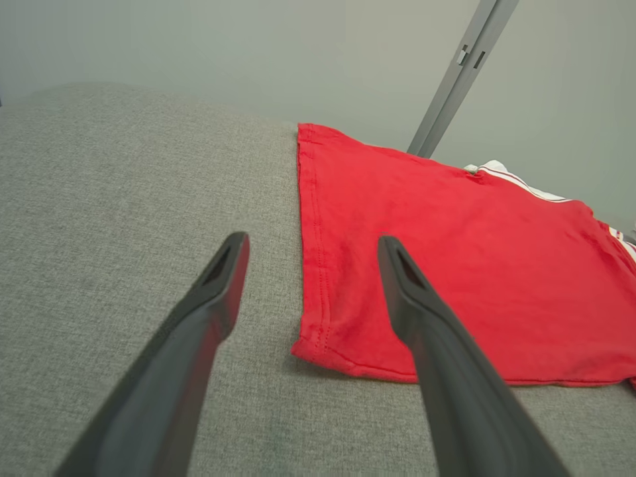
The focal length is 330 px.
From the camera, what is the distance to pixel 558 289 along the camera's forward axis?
0.295 meters

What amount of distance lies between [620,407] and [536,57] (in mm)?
640

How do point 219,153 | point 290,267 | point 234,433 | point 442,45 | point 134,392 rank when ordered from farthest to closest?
point 442,45 → point 219,153 → point 290,267 → point 234,433 → point 134,392

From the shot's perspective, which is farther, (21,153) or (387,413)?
(21,153)

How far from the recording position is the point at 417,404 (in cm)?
19.1

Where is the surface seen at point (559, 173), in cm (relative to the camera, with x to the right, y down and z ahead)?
(57.0, -15.4, 78.0)

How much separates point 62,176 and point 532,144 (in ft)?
2.796

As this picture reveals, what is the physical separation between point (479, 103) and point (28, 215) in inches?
29.68

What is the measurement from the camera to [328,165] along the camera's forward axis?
1.122 ft

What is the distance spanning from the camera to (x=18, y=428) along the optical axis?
12.8 cm

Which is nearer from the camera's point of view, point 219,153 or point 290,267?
point 290,267

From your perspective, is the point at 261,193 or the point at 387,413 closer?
the point at 387,413

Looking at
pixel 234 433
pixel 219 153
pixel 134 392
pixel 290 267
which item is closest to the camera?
pixel 134 392

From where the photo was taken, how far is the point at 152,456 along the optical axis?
0.182 feet

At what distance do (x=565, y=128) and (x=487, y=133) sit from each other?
6.59 inches

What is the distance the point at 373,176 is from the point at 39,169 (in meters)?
0.296

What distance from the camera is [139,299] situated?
0.182 metres

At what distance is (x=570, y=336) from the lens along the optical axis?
0.257 metres

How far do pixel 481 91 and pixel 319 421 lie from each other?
70.7 centimetres

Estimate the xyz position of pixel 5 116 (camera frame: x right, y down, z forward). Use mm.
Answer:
(-295, -115, 277)

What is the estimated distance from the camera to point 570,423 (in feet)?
0.689

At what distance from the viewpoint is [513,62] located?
0.622 meters

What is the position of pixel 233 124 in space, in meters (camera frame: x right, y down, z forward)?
(-0.099, -0.132, 0.370)
